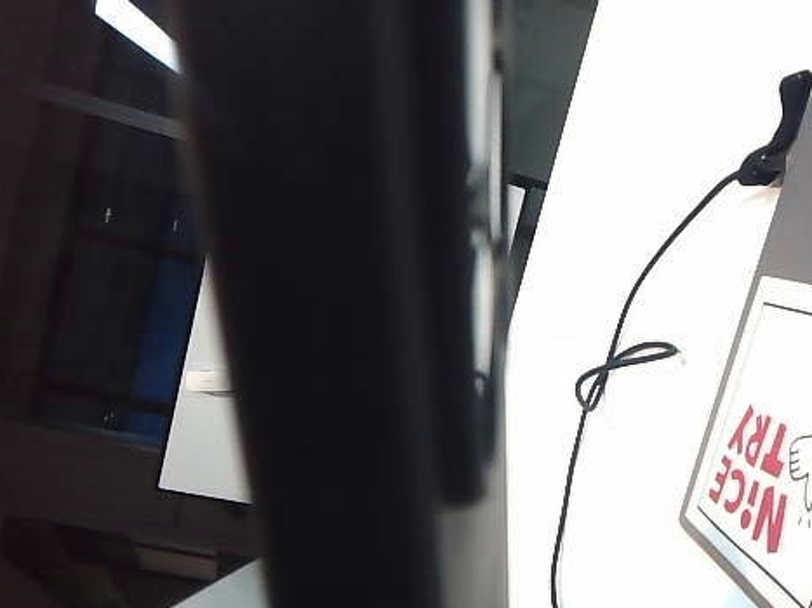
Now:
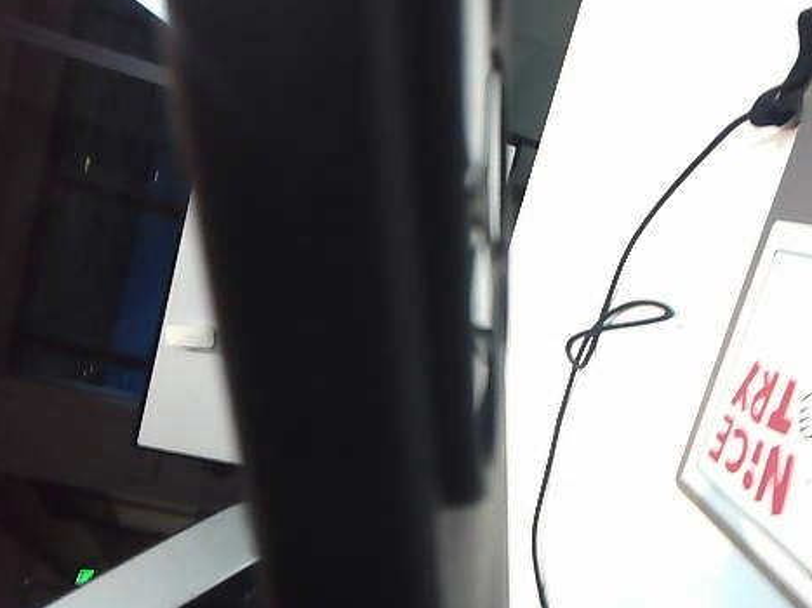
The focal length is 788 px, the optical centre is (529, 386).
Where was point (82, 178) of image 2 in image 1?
[103, 229]
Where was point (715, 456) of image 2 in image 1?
[715, 496]
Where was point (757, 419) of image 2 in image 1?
[752, 461]
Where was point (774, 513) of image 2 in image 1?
[770, 551]
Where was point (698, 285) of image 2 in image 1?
[698, 331]
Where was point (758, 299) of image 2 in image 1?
[751, 348]
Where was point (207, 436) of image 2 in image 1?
[226, 477]
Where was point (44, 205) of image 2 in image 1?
[66, 257]
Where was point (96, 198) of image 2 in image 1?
[117, 248]
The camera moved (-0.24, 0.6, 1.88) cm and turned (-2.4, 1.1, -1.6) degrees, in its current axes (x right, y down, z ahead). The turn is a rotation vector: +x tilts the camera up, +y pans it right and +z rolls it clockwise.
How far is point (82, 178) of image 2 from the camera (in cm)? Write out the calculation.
Same point in image 1: (103, 229)
Lens distortion: small
Corrected for the turn = (103, 229) rotated by (2.4, -1.1, 1.6) degrees = (84, 180)
Shift in x = 84 - 82 = 2 px, too small to triangulate
Estimated depth ≈ 349.1 cm
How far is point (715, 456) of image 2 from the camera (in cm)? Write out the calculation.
Same point in image 1: (715, 496)
Lens distortion: small
Corrected for the turn = (715, 496) rotated by (2.4, -1.1, 1.6) degrees = (696, 467)
Shift in x = 696 - 715 = -19 px
Pixels from centre = 696 - 529 = 167 px
Depth = (focal length * move right - pixels from centre * move ahead) / shift = (788 * (-0.24) - 167 * 1.88) / (-19) = (-189.12 - 313.96) / (-19) = -503.08 / (-19) = 26.5 cm
